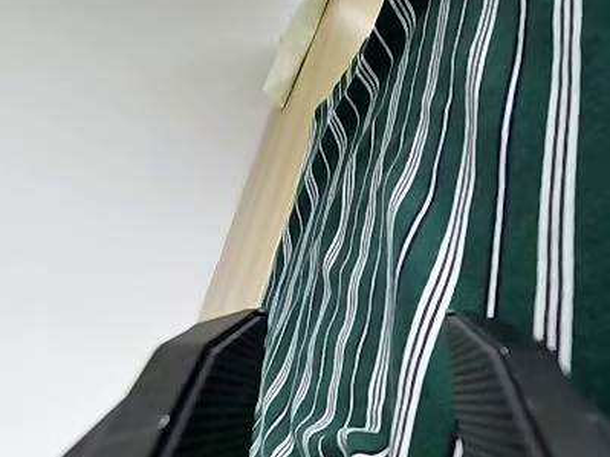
**Question:** Who's farther from the camera here, point column 60, row 193 or point column 537, row 278?
**Answer:** point column 60, row 193

**Question:** From this vantage point, how far off is point column 366, row 92?
**Answer:** 14.5 inches

**Question:** How far away from the viewer does point column 549, row 405 sit?
**Answer:** 2.3 inches

**Question:** In this picture, how far from the camera is point column 164, row 6?
**Answer:** 34.4 inches

**Question:** If you stretched a string from point column 164, row 6 straight to point column 537, row 278, how long would it be?
**Answer:** 35.7 inches

**Question:** What depth would a depth sensor at the camera report for point column 607, row 106?
**Answer:** 4.7 inches

**Question:** Give the depth of point column 379, row 71 relative to the camera.
**Answer:** 13.9 inches

